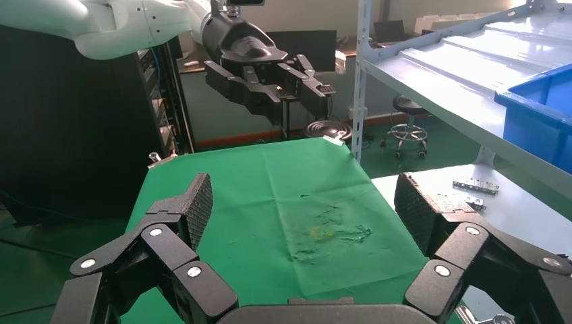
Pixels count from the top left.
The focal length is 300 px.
Can you tell me which is farther away, the surface at (328, 47) or the surface at (215, 156)?
Answer:
the surface at (328, 47)
the surface at (516, 26) further from lens than the surface at (540, 243)
Yes or no?
Answer:
no
Which has more distance from the camera: the surface at (377, 275) or the surface at (425, 149)?
Answer:
the surface at (425, 149)
